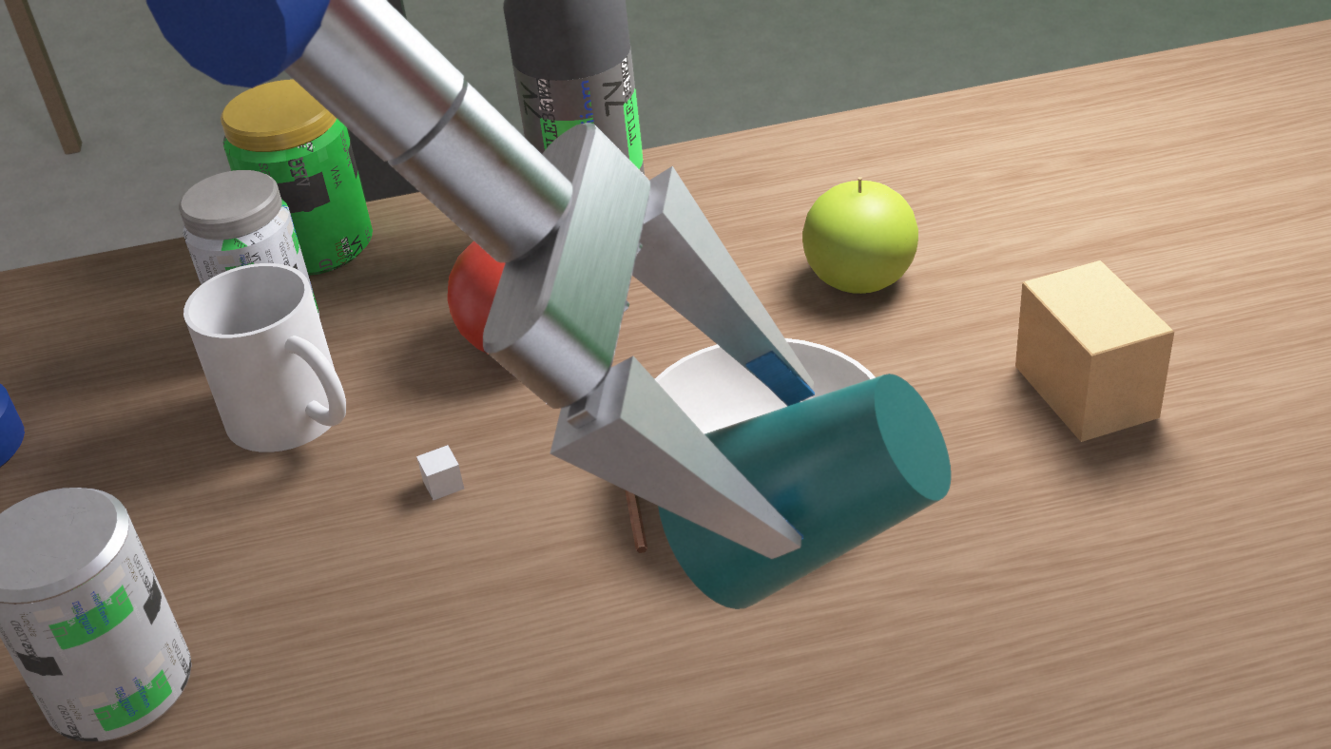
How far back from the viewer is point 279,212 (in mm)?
916

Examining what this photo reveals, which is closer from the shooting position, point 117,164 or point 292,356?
point 292,356

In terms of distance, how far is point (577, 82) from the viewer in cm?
90.0

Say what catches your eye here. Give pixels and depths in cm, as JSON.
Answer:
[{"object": "jar", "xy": [302, 168], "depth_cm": 96.8}, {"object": "box", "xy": [1092, 350], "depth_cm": 78.9}]

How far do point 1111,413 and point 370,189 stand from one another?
1.840 meters

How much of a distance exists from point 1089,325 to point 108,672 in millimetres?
538

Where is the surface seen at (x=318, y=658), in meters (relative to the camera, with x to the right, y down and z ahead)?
(-0.179, 0.146, 0.751)

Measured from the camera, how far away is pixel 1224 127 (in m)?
1.073

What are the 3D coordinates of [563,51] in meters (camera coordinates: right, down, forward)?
(-0.062, -0.196, 0.886)

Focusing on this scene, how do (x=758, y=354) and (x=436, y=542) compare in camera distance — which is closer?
(x=758, y=354)

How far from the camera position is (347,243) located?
3.340 feet

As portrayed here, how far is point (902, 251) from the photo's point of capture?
917 millimetres

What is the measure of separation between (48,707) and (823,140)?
67.3 centimetres

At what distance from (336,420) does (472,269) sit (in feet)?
0.405

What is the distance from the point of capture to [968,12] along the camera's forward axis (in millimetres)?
3137

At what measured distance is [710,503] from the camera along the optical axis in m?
0.552

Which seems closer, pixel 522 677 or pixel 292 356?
pixel 522 677

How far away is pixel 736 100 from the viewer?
115.22 inches
